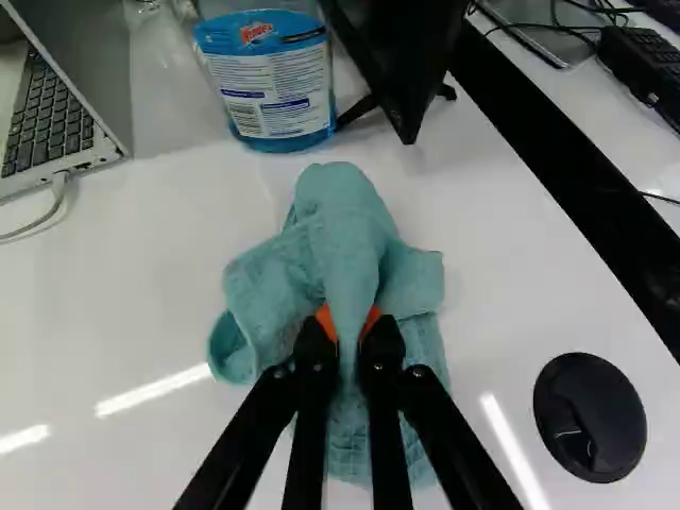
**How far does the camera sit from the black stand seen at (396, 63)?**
19.6 centimeters

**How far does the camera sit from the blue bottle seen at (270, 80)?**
20.1 centimeters

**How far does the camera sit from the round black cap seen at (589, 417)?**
18.2 centimeters

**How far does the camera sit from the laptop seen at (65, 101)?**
28.0 centimeters

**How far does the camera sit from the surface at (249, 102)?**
21.7 centimeters

